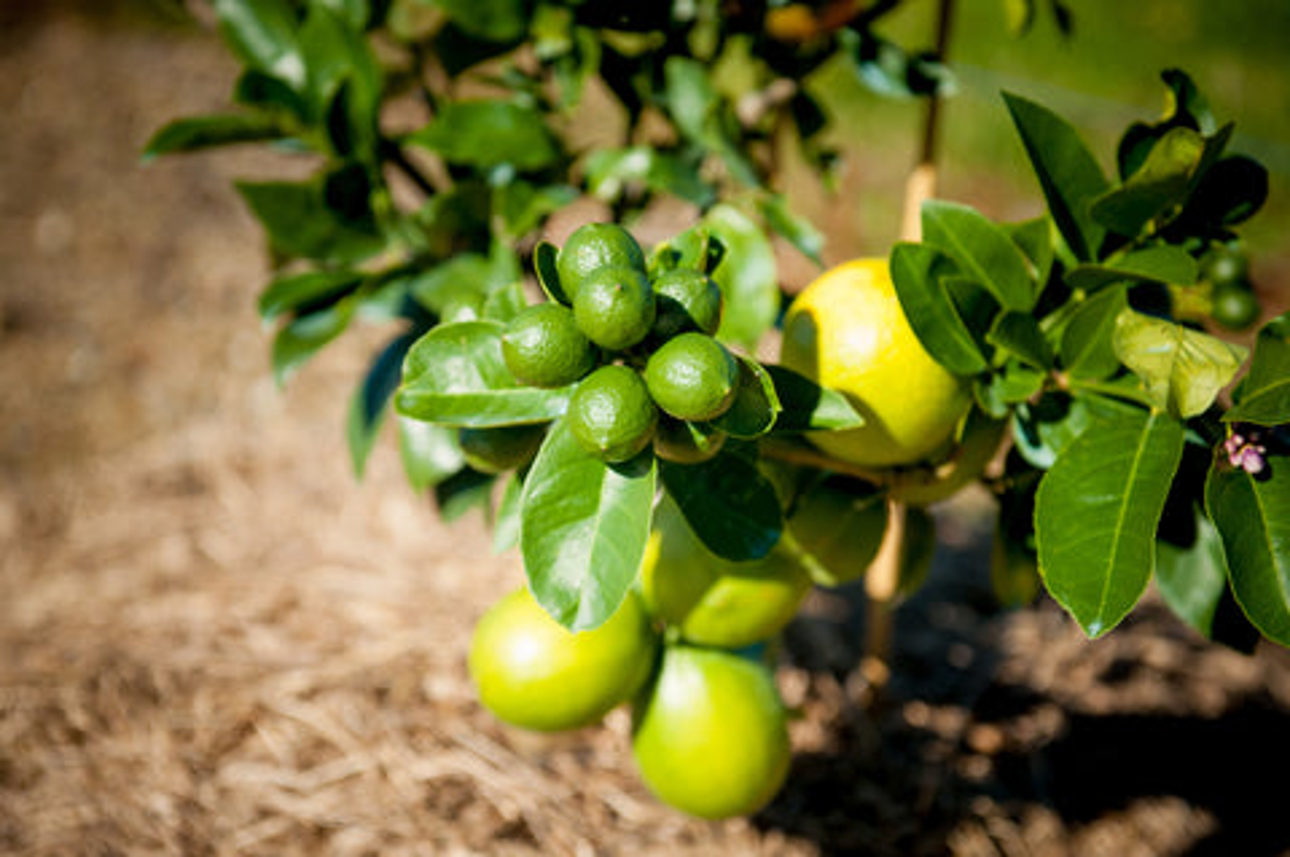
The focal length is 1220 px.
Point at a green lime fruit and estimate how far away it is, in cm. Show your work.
Location: (557, 664)
Edges: (471, 667), (654, 659)
Span in pixels = sqrt((654 - 471)**2 + (667 - 659)**2) = 183 px
Real span ~ 7.2 cm
Depth = focal length * real span / span in pixels = 1220 * 7.2 / 183 = 48.0 cm
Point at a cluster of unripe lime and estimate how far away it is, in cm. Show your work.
Location: (627, 350)
Edges: (557, 256), (713, 452)
Span in pixels = sqrt((713 - 557)**2 + (452 - 256)**2) = 251 px
Real span ~ 7.6 cm
Depth = focal length * real span / span in pixels = 1220 * 7.6 / 251 = 36.9 cm
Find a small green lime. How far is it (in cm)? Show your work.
Location: (614, 412)
Edges: (603, 366), (622, 460)
Span in pixels = sqrt((622 - 603)**2 + (460 - 366)**2) = 96 px
Real span ~ 2.9 cm
Depth = focal length * real span / span in pixels = 1220 * 2.9 / 96 = 36.9 cm
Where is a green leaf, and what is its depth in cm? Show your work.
Location: (1105, 517)
Edges: (1076, 619), (1138, 412)
Span in pixels = sqrt((1138 - 1076)**2 + (619 - 412)**2) = 216 px
Real span ~ 7.0 cm
Depth = focal length * real span / span in pixels = 1220 * 7.0 / 216 = 39.5 cm
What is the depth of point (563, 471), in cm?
39.1
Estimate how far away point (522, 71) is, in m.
0.591
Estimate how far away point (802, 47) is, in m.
0.587
